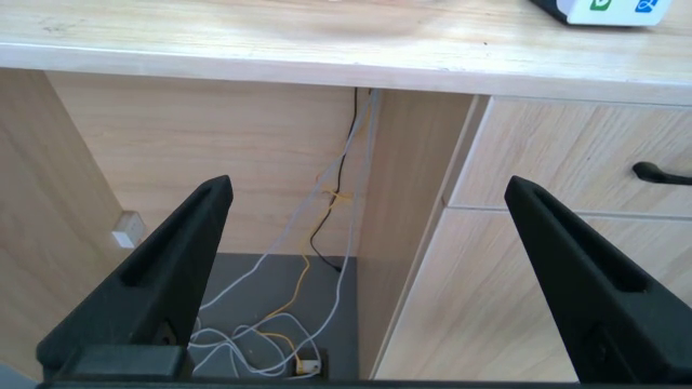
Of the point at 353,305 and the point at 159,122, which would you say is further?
the point at 353,305

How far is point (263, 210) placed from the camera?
1105mm

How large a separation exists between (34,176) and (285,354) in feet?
2.536

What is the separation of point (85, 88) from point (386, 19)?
32.15 inches

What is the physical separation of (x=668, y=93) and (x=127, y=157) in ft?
3.558

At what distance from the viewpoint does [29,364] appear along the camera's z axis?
784mm

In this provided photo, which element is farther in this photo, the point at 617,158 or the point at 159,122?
the point at 159,122

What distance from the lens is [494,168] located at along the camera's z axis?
300mm

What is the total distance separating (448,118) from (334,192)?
703mm

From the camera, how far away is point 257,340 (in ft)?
3.530

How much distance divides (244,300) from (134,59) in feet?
3.370

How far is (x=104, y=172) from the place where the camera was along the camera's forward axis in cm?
99.5

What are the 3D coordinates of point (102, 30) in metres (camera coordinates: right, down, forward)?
(-0.173, -0.122, 0.251)

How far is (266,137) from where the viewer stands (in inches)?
35.75

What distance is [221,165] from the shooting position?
98.0 centimetres

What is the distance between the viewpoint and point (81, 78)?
80.0cm

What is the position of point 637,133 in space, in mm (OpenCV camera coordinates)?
(210, -50, 253)

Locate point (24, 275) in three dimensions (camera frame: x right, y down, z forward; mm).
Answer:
(-678, 153, 748)

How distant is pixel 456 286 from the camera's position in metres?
0.456

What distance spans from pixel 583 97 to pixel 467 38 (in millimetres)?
102

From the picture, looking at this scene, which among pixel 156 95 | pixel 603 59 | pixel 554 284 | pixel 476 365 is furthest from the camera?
pixel 156 95

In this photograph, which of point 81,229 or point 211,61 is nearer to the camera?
point 211,61

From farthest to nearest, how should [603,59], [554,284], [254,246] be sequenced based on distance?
[254,246]
[603,59]
[554,284]
